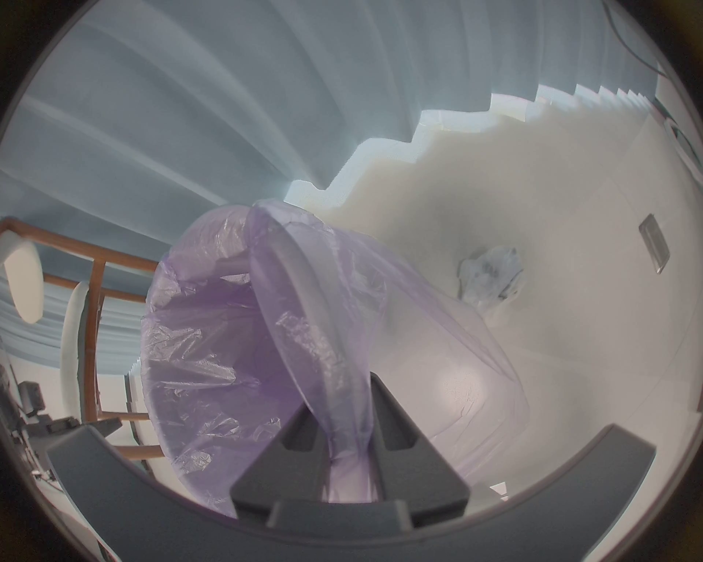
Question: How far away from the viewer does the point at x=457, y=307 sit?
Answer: 251 mm

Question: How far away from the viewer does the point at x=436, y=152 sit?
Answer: 359 mm

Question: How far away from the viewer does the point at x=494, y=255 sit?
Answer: 223 mm

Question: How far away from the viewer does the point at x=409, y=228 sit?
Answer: 350 mm

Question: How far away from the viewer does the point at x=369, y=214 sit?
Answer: 394 mm

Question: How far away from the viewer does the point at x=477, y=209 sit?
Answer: 300 mm

